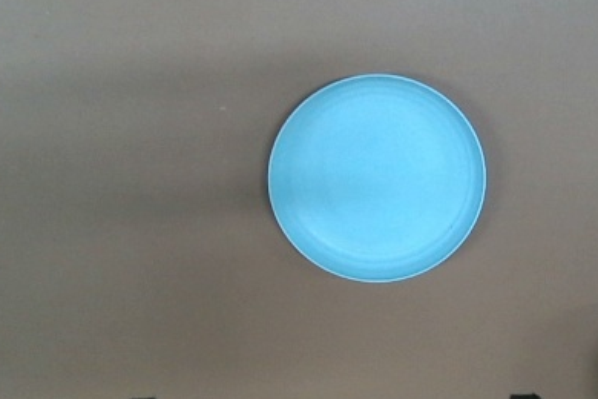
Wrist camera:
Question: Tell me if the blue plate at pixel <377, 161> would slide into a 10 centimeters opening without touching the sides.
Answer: No.

